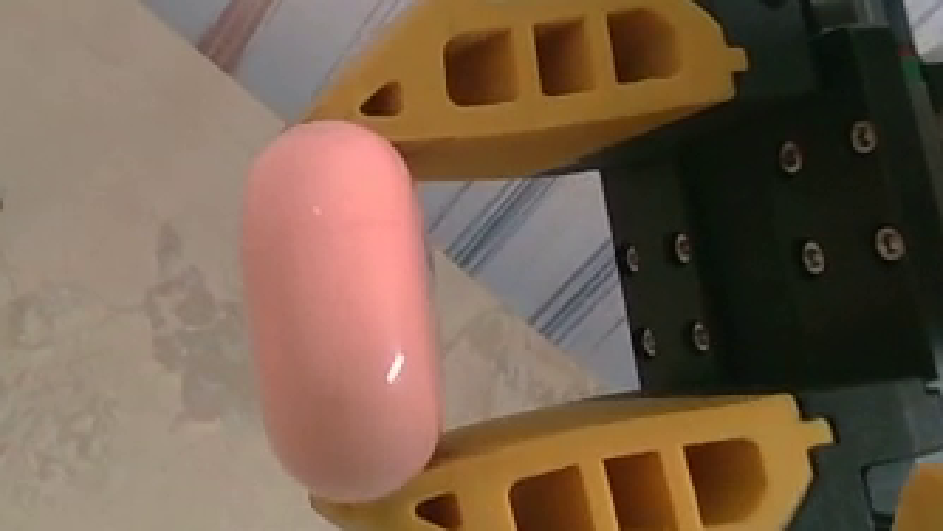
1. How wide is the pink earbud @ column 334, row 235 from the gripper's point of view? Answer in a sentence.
The physical width of the pink earbud @ column 334, row 235 comes out to 2 cm.
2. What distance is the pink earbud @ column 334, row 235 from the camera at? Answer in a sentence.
The pink earbud @ column 334, row 235 is at a depth of 12 cm.
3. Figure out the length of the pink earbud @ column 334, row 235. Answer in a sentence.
The overall length of the pink earbud @ column 334, row 235 works out to 4 cm.
